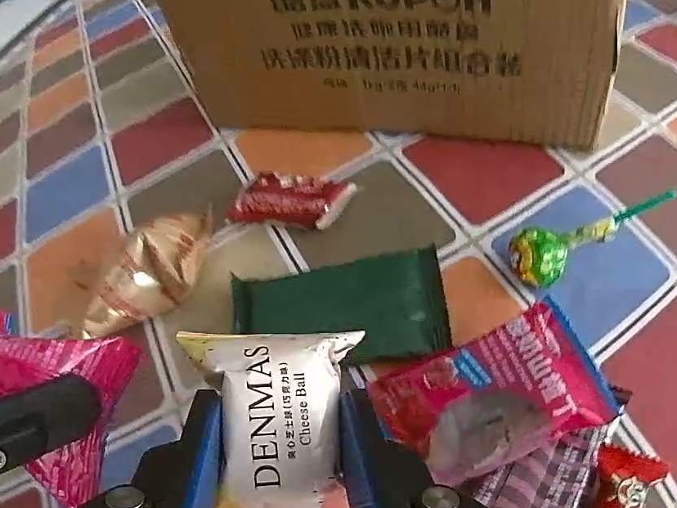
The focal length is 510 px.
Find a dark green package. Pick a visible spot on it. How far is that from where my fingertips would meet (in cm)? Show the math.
Where the fingertips would meet: pixel (284, 407), depth ≈ 12.9 cm
Dark green package: pixel (393, 297), depth ≈ 20.0 cm
Forward = object depth - fingertip depth = 20.0 - 12.9 = 7.1 cm
Right of the fingertips ≈ 4.5 cm
Down from the fingertips ≈ -2.5 cm
Straight-line distance = √(forward² + right² + down²) = √(7.1² + 4.5² + (-2.5)²) = 8.8 cm
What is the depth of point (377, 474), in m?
0.082
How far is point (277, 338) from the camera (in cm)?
11.9
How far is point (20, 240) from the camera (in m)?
0.307
